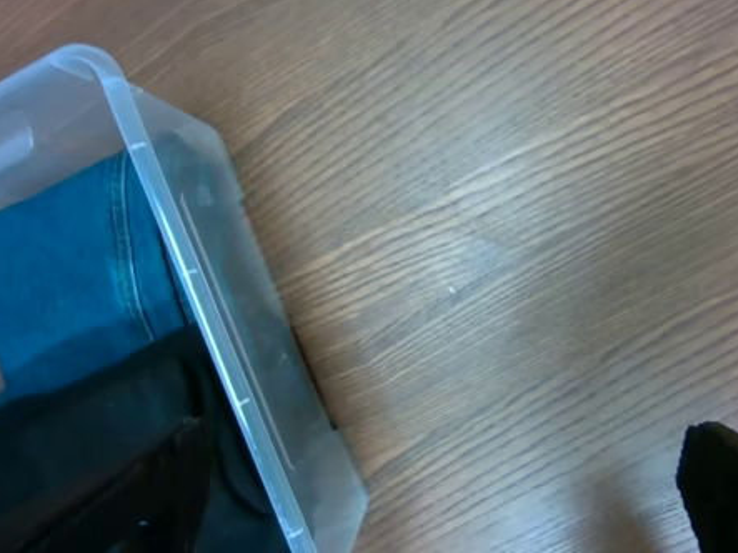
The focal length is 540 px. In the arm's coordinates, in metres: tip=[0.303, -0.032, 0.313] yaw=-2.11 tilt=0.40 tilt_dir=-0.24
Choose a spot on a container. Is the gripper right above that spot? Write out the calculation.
Container: at (62, 114)
Spot straight below the gripper: (499, 278)
Offset right in the picture ≈ -0.284 m
Offset up in the picture ≈ 0.114 m
Picture right, in the arm's axes = (cos(yaw), sin(yaw)) = (cos(-2.11), sin(-2.11)) = (-0.513, -0.858)
Picture up, in the arm's axes = (-sin(yaw), cos(yaw)) = (0.858, -0.513)
Move = offset right × picture right + offset up × picture up = -0.284 × (-0.513, -0.858) + 0.114 × (0.858, -0.513) = (0.244, 0.185) m
New position = tip + move = (0.303, -0.032) + (0.244, 0.185) = (0.547, 0.153) m
Length of the move = √(0.244² + 0.185²) = 0.306 m
Lined up (within 0.02 m)? 0.306 ≥ 0.02, so no
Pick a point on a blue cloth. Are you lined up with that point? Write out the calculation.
Blue cloth: at (80, 302)
Spot straight below the gripper: (499, 278)
Offset right in the picture ≈ -0.294 m
Offset up in the picture ≈ -0.014 m
Picture right, in the arm's axes = (cos(yaw), sin(yaw)) = (cos(-2.11), sin(-2.11)) = (-0.513, -0.858)
Picture up, in the arm's axes = (-sin(yaw), cos(yaw)) = (0.858, -0.513)
Move = offset right × picture right + offset up × picture up = -0.294 × (-0.513, -0.858) + (-0.014) × (0.858, -0.513) = (0.139, 0.259) m
New position = tip + move = (0.303, -0.032) + (0.139, 0.259) = (0.442, 0.227) m
Length of the move = √(0.139² + 0.259²) = 0.294 m
Lined up (within 0.02 m)? 0.294 ≥ 0.02, so no
